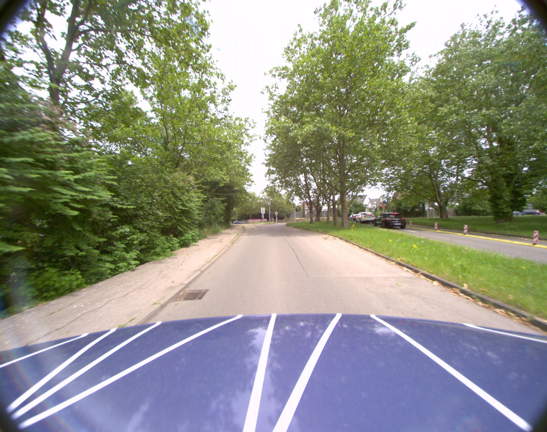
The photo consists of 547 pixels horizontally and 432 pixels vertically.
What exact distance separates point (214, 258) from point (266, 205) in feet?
186

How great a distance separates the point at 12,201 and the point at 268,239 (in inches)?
429

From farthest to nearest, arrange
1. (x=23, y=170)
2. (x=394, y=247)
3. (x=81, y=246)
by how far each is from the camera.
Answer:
1. (x=394, y=247)
2. (x=81, y=246)
3. (x=23, y=170)

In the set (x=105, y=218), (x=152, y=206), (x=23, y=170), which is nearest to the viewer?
(x=23, y=170)

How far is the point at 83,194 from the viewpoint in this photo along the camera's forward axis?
3.77 m

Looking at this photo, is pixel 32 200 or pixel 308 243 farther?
pixel 308 243

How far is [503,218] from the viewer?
1769 cm

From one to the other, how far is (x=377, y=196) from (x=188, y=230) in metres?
63.4

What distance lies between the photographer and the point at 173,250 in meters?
7.73

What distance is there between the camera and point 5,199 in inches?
107

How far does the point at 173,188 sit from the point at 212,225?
9.83 metres

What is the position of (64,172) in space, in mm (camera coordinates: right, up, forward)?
(-3805, 833, 3480)

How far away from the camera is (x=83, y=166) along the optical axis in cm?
368

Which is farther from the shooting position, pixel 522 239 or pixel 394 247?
pixel 522 239

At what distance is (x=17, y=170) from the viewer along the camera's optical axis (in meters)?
2.89

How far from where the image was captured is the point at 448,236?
13.5 metres

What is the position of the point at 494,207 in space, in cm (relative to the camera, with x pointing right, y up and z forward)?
(2079, 96, 1812)

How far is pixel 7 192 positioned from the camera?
271cm

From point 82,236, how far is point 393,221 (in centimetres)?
2078

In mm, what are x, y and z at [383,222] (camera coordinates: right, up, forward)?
(10986, -436, 19447)

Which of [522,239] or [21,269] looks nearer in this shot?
[21,269]

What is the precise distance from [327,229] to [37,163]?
701 inches

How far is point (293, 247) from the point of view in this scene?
9289mm
